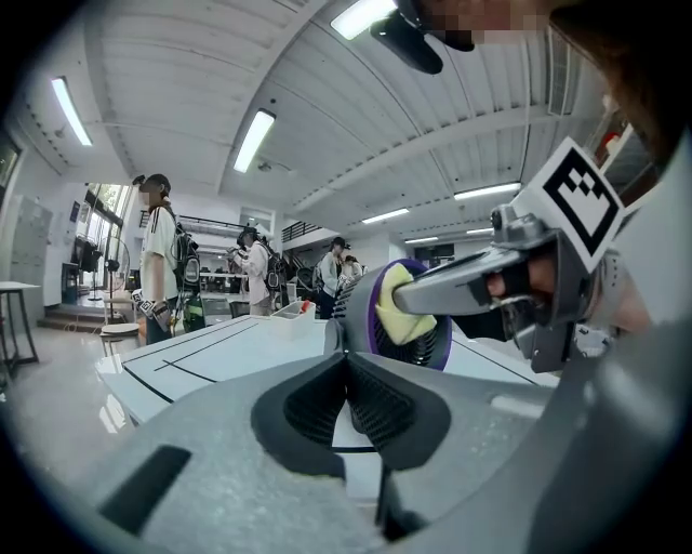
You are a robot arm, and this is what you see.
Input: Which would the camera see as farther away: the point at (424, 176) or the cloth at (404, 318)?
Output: The point at (424, 176), I'd say.
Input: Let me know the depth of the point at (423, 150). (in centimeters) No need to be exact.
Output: It's about 183 cm away.
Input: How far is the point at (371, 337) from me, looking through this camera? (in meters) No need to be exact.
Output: Roughly 0.14 m from the viewpoint.
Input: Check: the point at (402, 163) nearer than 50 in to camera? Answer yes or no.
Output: no
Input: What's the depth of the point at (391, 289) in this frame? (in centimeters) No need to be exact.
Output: I'd estimate 15 cm.
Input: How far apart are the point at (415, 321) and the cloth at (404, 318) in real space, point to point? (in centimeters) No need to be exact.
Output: ~1 cm
